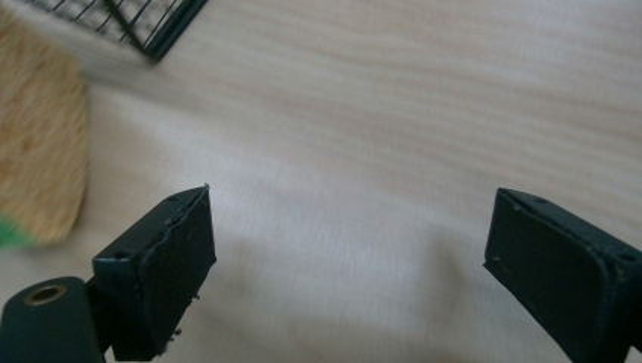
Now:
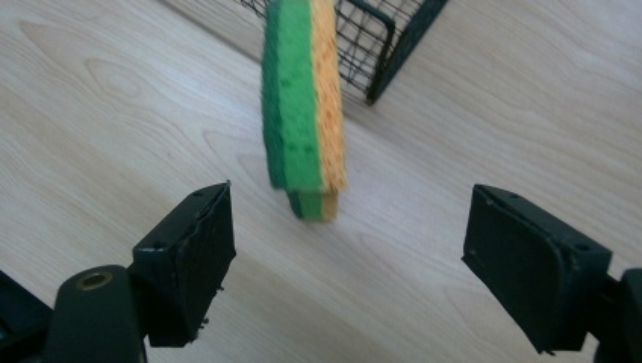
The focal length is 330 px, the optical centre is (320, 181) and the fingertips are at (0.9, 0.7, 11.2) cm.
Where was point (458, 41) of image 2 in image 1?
out of view
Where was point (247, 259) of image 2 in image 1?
out of view
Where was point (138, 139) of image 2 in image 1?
out of view
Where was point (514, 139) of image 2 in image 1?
[370, 72]
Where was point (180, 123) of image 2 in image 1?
out of view
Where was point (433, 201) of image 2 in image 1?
[257, 181]
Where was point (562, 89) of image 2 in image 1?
[426, 2]
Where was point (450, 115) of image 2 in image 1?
[273, 58]
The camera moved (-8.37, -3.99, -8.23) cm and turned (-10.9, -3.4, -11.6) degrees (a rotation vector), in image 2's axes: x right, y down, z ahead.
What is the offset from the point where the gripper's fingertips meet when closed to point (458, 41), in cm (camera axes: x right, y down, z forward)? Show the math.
In image 1: out of view, so can't triangulate
Depth ≈ 22.5 cm
Right of the camera = (x - centre x) * depth / focal length = (458 - 320) * 22.5 / 330 = 9.4 cm
Down from the camera = (y - centre y) * depth / focal length = (41 - 181) * 22.5 / 330 = -9.5 cm
From the fingertips = (right, down, depth) - fingertips = (9.4, -9.5, 22.5) - (0.9, 0.7, 11.2) = (8.5, -10.2, 11.3) cm
Is that point where the fingertips would close? no
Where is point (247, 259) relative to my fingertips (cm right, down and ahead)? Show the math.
In image 1: out of view, so can't triangulate
Depth ≈ 19.5 cm
Right of the camera = (x - centre x) * depth / focal length = (247 - 320) * 19.5 / 330 = -4.3 cm
Down from the camera = (y - centre y) * depth / focal length = (259 - 181) * 19.5 / 330 = 4.6 cm
From the fingertips = (right, down, depth) - fingertips = (-4.3, 4.6, 19.5) - (0.9, 0.7, 11.2) = (-5.2, 3.9, 8.3) cm
Is that point where the fingertips would close? no
